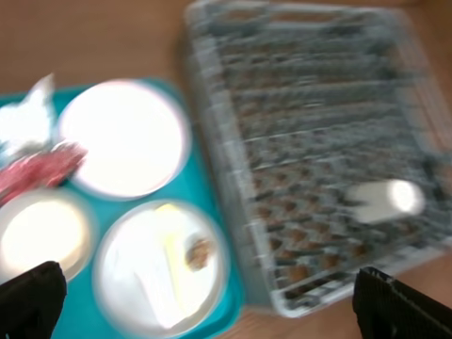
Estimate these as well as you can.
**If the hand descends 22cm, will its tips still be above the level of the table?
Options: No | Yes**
Yes

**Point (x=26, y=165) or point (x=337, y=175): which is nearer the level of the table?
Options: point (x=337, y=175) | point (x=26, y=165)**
point (x=337, y=175)

